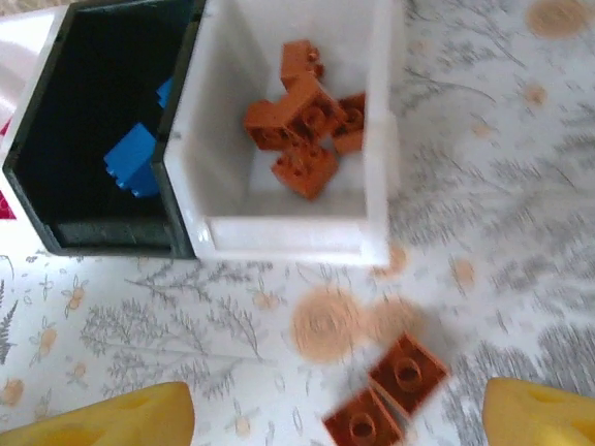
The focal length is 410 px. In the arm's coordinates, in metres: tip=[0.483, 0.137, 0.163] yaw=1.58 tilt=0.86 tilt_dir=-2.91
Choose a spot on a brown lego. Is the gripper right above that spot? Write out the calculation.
Brown lego: at (362, 427)
Spot straight below the gripper: (398, 407)
Gap right in the picture: about -0.019 m
Gap up in the picture: about -0.009 m
Picture right, in the arm's axes = (cos(yaw), sin(yaw)) = (cos(1.58), sin(1.58)) = (-0.009, 1.000)
Picture up, in the arm's axes = (-sin(yaw), cos(yaw)) = (-1.000, -0.009)
Move = gap right * picture right + gap up * picture up = -0.019 * (-0.009, 1.000) + (-0.009) * (-1.000, -0.009) = (0.009, -0.019) m
Target = tip + move = (0.483, 0.137) + (0.009, -0.019) = (0.492, 0.118) m
Distance to move = sqrt(0.009^2 + (-0.019)^2) = 0.021 m
Lined up (within 0.02 m)? 0.021 >= 0.02, so no
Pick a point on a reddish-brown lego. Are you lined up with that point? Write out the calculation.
Reddish-brown lego: at (407, 374)
Spot straight below the gripper: (398, 407)
Gap right in the picture: about 0.006 m
Gap up in the picture: about 0.016 m
Picture right, in the arm's axes = (cos(yaw), sin(yaw)) = (cos(1.58), sin(1.58)) = (-0.009, 1.000)
Picture up, in the arm's axes = (-sin(yaw), cos(yaw)) = (-1.000, -0.009)
Move = gap right * picture right + gap up * picture up = 0.006 * (-0.009, 1.000) + 0.016 * (-1.000, -0.009) = (-0.016, 0.006) m
Target = tip + move = (0.483, 0.137) + (-0.016, 0.006) = (0.467, 0.143) m
Distance to move = sqrt((-0.016)^2 + 0.006^2) = 0.017 m
Lined up (within 0.02 m)? 0.017 < 0.02, so yes
